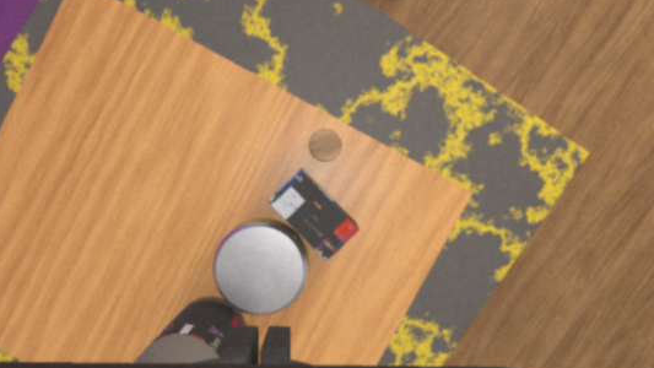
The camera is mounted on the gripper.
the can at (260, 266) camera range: 47.9 cm
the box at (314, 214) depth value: 46.3 cm
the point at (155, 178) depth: 51.1 cm
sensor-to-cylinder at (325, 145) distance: 47.8 cm
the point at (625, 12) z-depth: 116.6 cm
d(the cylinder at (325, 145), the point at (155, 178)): 16.5 cm
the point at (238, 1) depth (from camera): 50.2 cm
